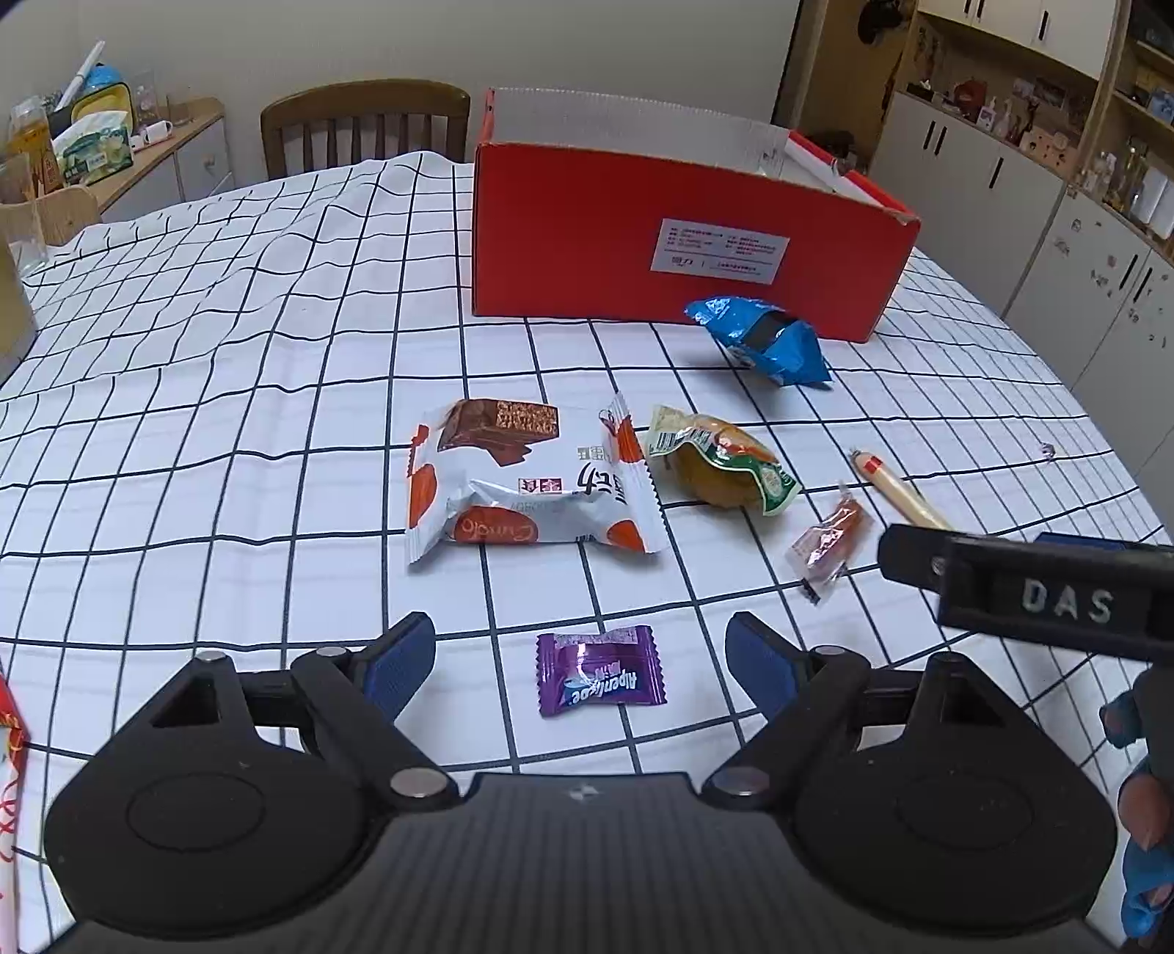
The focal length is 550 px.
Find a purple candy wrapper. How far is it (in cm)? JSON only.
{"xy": [617, 664], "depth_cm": 17.2}
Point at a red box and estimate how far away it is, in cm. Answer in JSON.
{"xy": [580, 183], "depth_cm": 24.1}
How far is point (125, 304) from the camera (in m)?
0.289
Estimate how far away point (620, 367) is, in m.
0.284
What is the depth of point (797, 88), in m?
2.188
